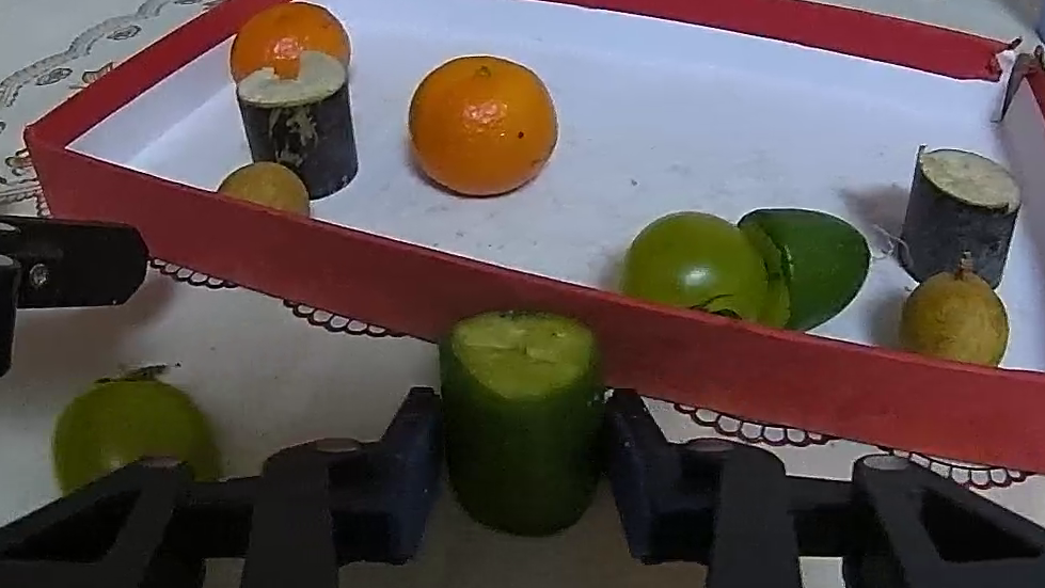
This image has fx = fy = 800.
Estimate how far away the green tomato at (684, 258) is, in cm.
18.3
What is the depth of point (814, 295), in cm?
17.7
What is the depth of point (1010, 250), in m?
0.220
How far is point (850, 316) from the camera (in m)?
0.198
